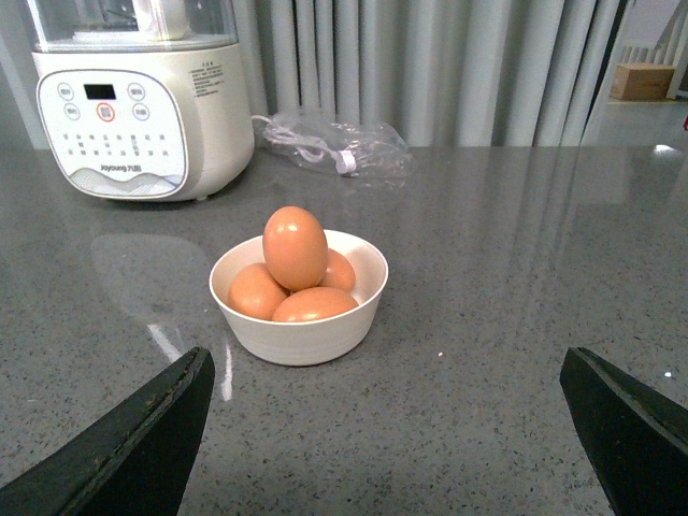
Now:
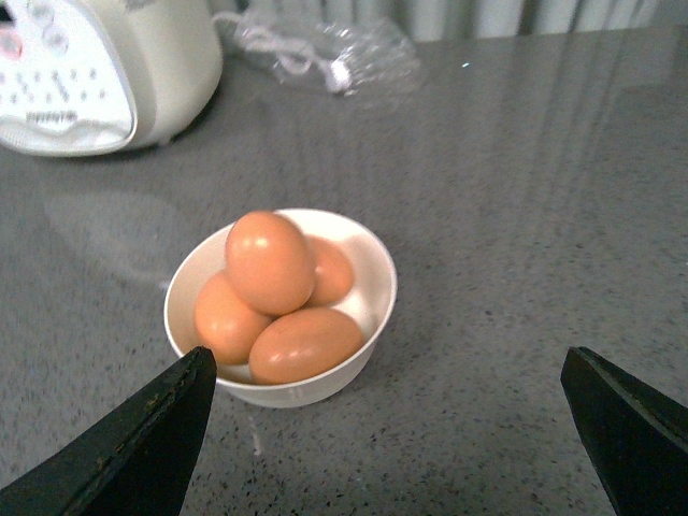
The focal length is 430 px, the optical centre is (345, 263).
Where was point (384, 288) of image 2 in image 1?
[378, 282]
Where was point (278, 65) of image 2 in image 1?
[298, 153]
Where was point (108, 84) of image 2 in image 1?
[171, 146]
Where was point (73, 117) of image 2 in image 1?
[137, 170]
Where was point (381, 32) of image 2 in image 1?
[381, 132]
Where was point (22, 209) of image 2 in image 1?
[80, 237]
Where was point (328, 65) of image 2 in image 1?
[338, 153]
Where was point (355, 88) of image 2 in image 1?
[359, 171]
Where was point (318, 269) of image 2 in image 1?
[329, 269]
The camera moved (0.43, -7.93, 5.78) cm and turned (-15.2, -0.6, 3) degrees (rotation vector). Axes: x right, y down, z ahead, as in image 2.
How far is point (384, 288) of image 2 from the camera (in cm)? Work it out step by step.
In image 1: (378, 282)
Lens distortion: small
Without the rotation = (378, 282) rotated by (15.2, 0.6, -3) degrees = (381, 164)
Shift in y = 164 − 288 = -124 px
Pixels from centre = 164 − 263 = -99 px
Depth = (focal length × move down − pixels from centre × move ahead) / shift = (430 × (-7.93) − (-99) × 5.78) / (-124) = (-3409.9 − (-572.22)) / (-124) = -2837.68 / (-124) = 22.9 cm
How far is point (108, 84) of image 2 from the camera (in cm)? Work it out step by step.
In image 1: (171, 146)
Lens distortion: small
Without the rotation = (171, 146) rotated by (15.2, 0.6, -3) degrees = (147, 22)
Shift in y = 22 − 84 = -62 px
Pixels from centre = 22 − 263 = -241 px
Depth = (focal length × move down − pixels from centre × move ahead) / shift = (430 × (-7.93) − (-241) × 5.78) / (-62) = (-3409.9 − (-1392.98)) / (-62) = -2016.92 / (-62) = 32.5 cm
